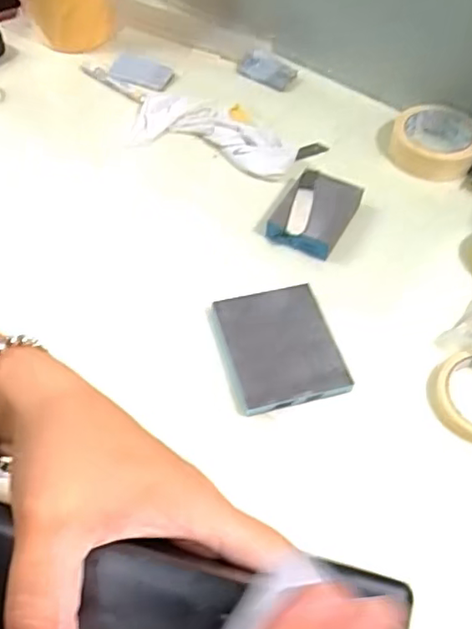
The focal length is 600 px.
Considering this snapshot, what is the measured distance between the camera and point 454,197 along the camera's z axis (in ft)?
2.232

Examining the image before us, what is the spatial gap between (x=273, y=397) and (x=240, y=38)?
0.539m

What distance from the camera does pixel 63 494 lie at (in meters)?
0.183

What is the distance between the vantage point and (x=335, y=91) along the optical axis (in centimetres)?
77.8

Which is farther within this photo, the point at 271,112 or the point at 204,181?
the point at 271,112

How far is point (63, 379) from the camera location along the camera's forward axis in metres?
0.228

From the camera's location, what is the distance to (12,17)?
33.40 inches

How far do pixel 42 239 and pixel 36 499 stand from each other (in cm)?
60.8

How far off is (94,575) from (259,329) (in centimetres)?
37.3

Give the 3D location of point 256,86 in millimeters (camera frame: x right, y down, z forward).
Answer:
(26, -295, 797)

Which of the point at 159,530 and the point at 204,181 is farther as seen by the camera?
the point at 204,181

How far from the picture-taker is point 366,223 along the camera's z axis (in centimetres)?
64.8

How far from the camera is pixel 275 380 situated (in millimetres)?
514

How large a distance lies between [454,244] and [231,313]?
251 millimetres

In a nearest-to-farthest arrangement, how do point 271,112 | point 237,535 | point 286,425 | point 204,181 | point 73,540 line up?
point 73,540
point 237,535
point 286,425
point 204,181
point 271,112

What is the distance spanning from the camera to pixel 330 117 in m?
0.749

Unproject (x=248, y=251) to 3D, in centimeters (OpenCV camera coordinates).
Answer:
(1.3, -6.5, 63.8)

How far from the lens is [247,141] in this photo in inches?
27.65

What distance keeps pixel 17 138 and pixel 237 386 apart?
45.5cm

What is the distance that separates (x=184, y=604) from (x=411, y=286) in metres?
0.471

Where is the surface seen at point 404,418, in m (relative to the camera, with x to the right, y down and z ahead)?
(0.145, 0.089, 0.516)

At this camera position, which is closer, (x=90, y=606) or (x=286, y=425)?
(x=90, y=606)

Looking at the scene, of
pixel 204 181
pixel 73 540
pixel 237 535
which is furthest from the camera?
pixel 204 181
